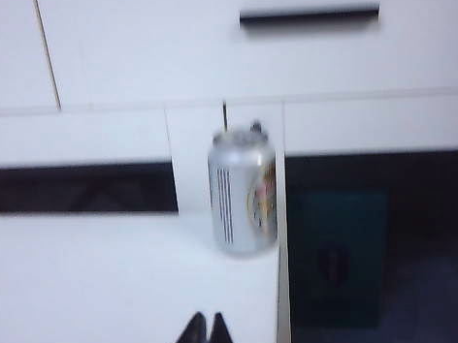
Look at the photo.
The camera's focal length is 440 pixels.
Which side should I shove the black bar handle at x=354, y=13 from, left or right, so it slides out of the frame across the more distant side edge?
Right
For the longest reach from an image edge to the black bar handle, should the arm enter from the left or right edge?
Left
